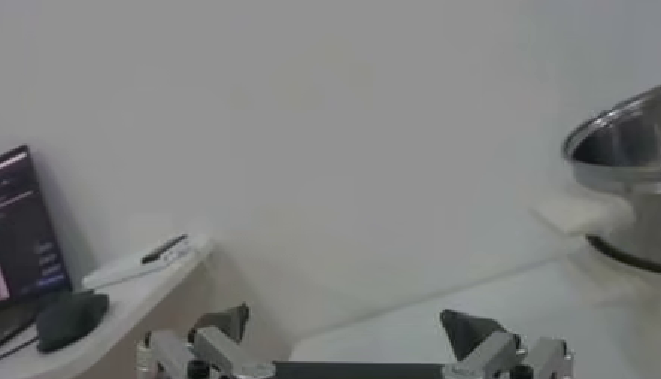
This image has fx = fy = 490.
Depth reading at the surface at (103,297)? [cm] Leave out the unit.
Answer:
58.6
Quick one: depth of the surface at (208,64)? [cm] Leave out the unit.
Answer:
72.8
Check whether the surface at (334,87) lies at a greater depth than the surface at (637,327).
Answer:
yes
